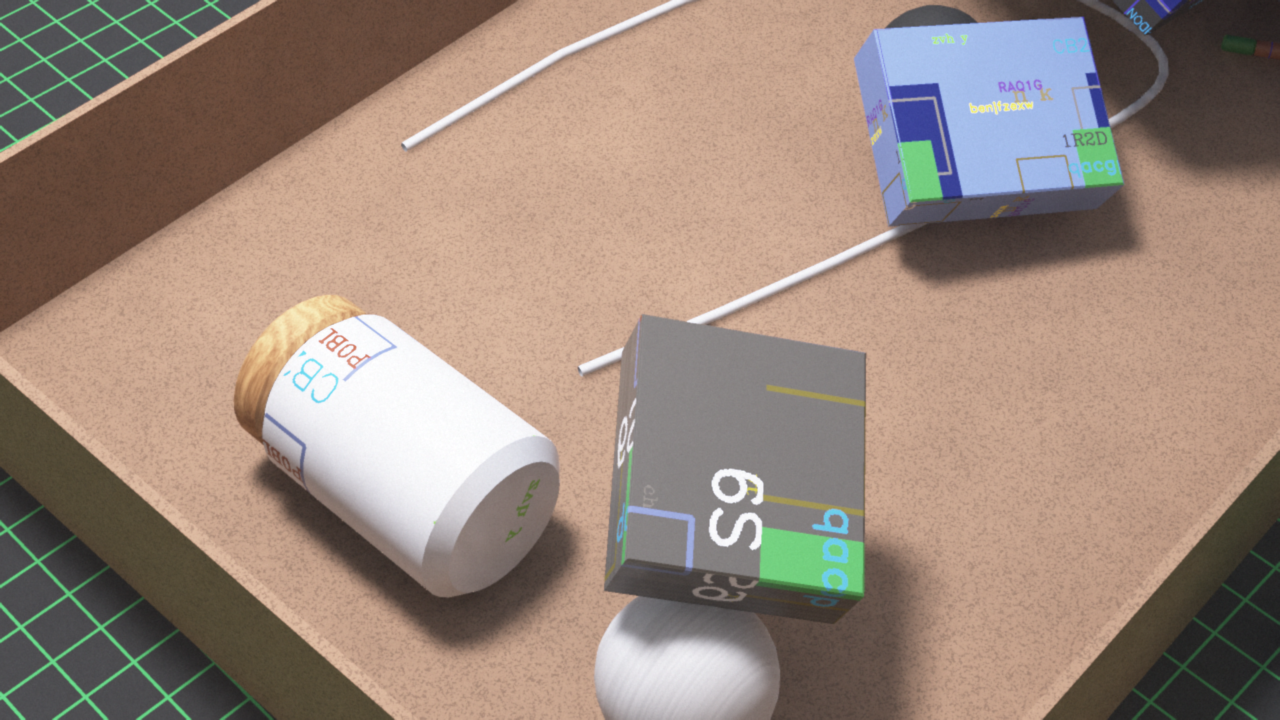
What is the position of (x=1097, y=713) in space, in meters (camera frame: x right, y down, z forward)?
(0.142, 0.110, 0.576)

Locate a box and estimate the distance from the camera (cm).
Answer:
[986,120], 70.2 cm

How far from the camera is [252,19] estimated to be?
710mm

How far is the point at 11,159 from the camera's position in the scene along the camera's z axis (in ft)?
2.150

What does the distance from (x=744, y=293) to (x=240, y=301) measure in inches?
7.58

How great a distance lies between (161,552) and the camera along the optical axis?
0.576 m

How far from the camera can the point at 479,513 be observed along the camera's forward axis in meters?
0.582

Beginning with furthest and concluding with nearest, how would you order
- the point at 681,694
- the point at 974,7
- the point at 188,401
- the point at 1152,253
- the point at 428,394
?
1. the point at 974,7
2. the point at 1152,253
3. the point at 188,401
4. the point at 428,394
5. the point at 681,694

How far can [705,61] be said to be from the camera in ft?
2.643

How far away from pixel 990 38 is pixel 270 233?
29.0 centimetres

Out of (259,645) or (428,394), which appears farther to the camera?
(428,394)

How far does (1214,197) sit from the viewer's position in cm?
75.3

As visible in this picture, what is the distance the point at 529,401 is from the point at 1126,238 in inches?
9.81

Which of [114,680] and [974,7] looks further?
[974,7]

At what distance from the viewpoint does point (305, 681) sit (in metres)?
0.546

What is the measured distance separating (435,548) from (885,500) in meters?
0.165

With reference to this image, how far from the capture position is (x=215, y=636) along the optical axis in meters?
0.587

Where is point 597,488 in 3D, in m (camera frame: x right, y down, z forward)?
(-0.015, 0.045, 0.651)
